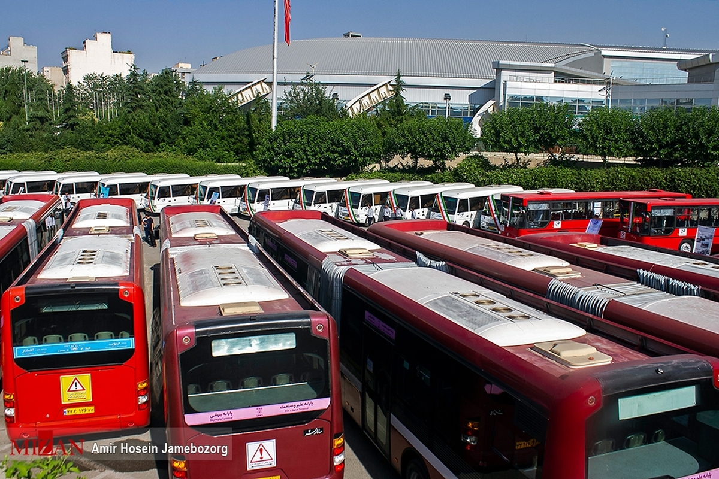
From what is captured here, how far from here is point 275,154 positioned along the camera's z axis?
40.1 meters

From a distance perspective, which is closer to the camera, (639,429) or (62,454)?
(639,429)

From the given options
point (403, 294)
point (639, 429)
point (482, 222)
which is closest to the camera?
point (639, 429)

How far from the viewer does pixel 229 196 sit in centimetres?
3100

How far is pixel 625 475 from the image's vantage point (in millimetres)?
4223

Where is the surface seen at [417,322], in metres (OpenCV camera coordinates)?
(0.58, 0.84, 5.97)

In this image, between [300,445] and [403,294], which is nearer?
[300,445]

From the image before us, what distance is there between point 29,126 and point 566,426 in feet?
224

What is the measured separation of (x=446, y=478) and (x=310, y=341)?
69.0 inches

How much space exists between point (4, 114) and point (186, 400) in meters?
84.4

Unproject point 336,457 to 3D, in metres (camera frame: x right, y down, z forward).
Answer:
(-0.22, 2.11, 5.76)

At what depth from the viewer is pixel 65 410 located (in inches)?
279

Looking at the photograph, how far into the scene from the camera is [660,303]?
6.49m

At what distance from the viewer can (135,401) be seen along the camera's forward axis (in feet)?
24.2

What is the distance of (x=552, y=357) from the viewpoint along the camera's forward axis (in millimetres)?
4789

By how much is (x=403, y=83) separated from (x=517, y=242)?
173 feet

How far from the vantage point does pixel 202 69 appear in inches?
3036

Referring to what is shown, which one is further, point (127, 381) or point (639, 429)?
point (127, 381)

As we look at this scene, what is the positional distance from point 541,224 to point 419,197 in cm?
656

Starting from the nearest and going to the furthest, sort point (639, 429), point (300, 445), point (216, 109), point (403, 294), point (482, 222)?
point (639, 429) < point (300, 445) < point (403, 294) < point (482, 222) < point (216, 109)

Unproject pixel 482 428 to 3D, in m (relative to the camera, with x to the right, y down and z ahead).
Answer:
(1.04, 1.59, 4.99)

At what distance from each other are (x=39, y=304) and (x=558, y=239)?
29.5 feet

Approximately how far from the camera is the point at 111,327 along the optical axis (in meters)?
7.10
